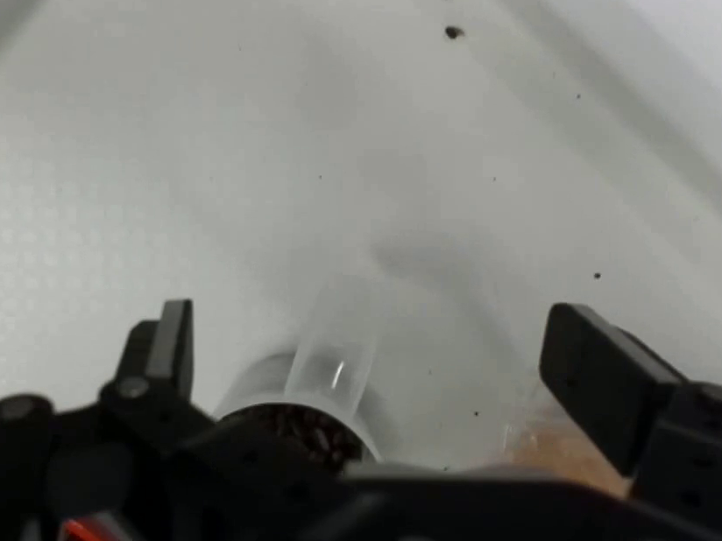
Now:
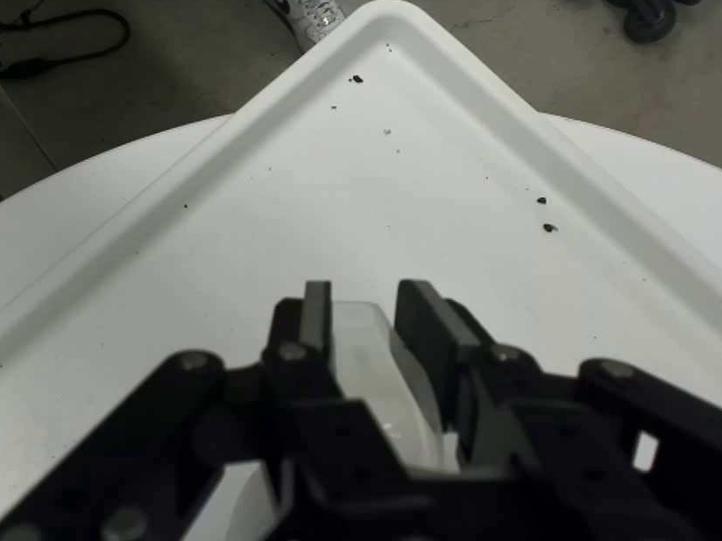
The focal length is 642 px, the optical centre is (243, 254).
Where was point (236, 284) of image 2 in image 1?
[49, 135]
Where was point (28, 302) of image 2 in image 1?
out of view
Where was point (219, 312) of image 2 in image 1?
[33, 170]
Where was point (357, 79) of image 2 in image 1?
out of view
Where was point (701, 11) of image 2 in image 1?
out of view
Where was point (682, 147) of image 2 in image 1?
out of view
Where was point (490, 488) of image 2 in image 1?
on the gripper
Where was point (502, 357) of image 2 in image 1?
on the gripper
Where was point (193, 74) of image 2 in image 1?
out of view
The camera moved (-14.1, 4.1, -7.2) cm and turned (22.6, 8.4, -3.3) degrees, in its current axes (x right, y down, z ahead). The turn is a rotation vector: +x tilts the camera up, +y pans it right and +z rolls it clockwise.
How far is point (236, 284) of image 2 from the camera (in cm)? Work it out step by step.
In image 1: (49, 135)
Lens distortion: small
Corrected for the turn = (49, 135) rotated by (-22.6, -8.4, 3.3) degrees = (-61, 378)
Disparity in x = -61 − 236 = -297 px
Pixels from centre = -61 − 243 = -304 px
Depth = (focal length × move right − pixels from centre × move ahead) ÷ disparity = (642 × (-14.1) − (-304) × (-7.2)) ÷ (-297) = (-9052.2 − 2188.8) ÷ (-297) = -11241 ÷ (-297) = 37.8 cm
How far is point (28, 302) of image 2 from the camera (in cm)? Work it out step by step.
In image 1: out of view, so can't triangulate
Depth ≈ 35.8 cm
